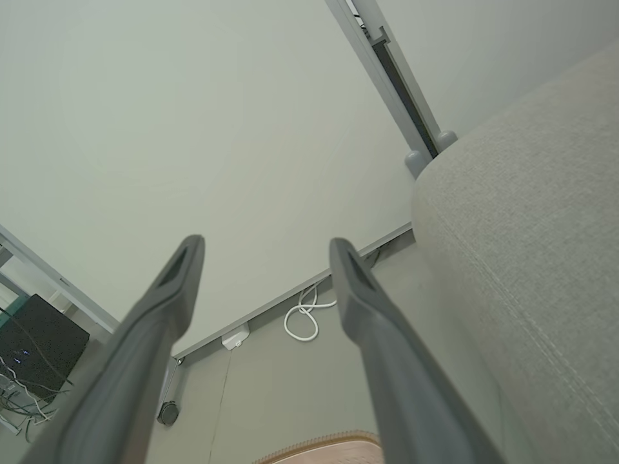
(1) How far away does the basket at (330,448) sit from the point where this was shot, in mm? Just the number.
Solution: 458
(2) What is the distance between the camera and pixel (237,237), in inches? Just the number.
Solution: 32.1
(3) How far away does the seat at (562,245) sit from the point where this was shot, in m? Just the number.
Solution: 0.250
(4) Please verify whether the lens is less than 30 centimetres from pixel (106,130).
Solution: nope
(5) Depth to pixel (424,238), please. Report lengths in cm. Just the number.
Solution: 42.9
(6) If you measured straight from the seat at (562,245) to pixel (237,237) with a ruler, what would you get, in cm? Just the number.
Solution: 68.0
